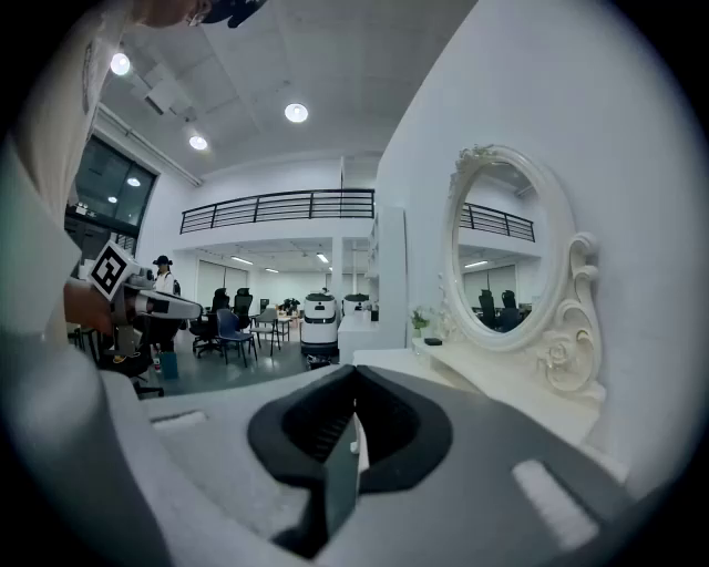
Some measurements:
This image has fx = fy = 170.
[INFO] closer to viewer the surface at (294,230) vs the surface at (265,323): the surface at (265,323)
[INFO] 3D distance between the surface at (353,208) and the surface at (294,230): 1.56 m
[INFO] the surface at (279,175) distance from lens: 3.99 m
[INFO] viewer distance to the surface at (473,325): 0.55 m
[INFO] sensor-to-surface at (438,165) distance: 0.83 m
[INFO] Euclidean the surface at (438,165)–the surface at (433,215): 0.31 m
